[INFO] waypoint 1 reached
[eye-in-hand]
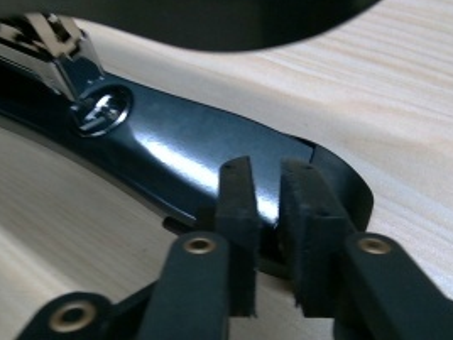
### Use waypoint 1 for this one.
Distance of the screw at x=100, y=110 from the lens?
Depth: 0.145 metres.

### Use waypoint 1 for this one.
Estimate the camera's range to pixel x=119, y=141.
0.138 metres.

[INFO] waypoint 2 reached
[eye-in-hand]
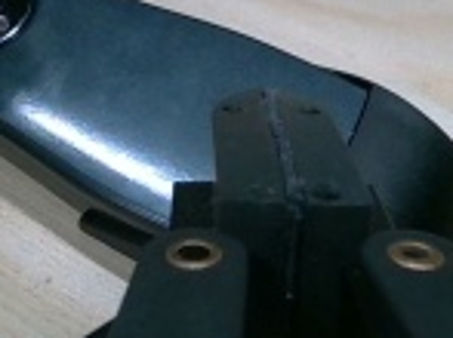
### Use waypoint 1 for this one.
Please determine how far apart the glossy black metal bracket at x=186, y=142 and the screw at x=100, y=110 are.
Somewhere around 0.039 metres.

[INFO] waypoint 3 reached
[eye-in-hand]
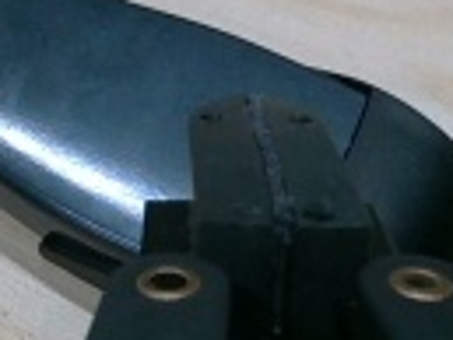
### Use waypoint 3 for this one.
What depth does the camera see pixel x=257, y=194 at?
Its depth is about 0.076 metres.

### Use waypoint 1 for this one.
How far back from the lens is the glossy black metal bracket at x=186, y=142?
The camera is 0.135 metres from the glossy black metal bracket at x=186, y=142.

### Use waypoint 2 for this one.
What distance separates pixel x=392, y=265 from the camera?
0.069 metres.

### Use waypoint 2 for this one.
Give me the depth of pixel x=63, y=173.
The camera is 0.123 metres from pixel x=63, y=173.

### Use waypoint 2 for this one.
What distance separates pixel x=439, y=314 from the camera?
About 0.062 metres from the camera.

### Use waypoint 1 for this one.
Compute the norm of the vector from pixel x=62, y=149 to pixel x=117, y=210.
Approximately 0.035 metres.

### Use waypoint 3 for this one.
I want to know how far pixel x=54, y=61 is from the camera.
Somewhere near 0.135 metres.

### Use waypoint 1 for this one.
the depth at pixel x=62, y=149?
Estimated at 0.147 metres.

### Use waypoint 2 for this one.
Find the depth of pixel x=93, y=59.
Approximately 0.135 metres.

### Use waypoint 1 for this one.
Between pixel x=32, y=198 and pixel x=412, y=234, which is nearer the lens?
Going with pixel x=412, y=234.

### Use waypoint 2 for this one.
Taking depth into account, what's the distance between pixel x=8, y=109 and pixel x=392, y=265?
approx 0.088 metres

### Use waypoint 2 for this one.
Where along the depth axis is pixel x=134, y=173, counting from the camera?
Somewhere near 0.120 metres.

